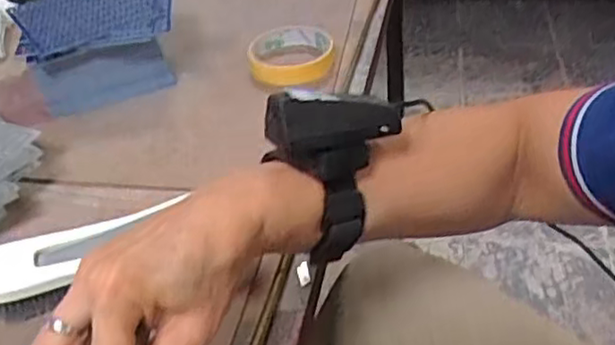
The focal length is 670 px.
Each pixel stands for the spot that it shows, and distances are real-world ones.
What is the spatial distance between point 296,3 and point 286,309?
48.6 centimetres

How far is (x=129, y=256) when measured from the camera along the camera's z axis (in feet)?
1.019

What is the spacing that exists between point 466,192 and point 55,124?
0.412 m

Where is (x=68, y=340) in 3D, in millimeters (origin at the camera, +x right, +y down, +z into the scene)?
(-112, 78, 311)

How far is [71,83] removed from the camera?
0.637 m

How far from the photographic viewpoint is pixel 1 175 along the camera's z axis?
20.46 inches

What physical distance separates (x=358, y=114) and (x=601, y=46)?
84.90 inches

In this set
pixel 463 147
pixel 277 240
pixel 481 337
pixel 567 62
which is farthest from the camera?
pixel 567 62

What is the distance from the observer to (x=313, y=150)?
346 millimetres

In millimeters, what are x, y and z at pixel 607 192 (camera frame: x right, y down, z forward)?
(161, 11, 366)

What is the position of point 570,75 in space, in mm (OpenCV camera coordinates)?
(865, -320, 2225)

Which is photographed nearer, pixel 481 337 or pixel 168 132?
pixel 481 337

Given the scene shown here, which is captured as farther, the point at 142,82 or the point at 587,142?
the point at 142,82

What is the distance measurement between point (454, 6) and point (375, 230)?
191.7 centimetres

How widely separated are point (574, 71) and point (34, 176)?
202.1cm

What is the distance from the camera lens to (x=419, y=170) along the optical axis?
39.3 centimetres

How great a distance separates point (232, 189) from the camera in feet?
1.144

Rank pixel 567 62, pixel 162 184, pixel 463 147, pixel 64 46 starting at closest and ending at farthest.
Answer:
pixel 463 147, pixel 162 184, pixel 64 46, pixel 567 62

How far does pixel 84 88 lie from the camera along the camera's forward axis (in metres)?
0.645

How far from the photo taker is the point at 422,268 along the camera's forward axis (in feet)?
1.696

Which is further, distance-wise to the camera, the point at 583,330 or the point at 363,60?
the point at 583,330

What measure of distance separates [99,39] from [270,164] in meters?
0.327

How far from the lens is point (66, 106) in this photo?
0.651 meters
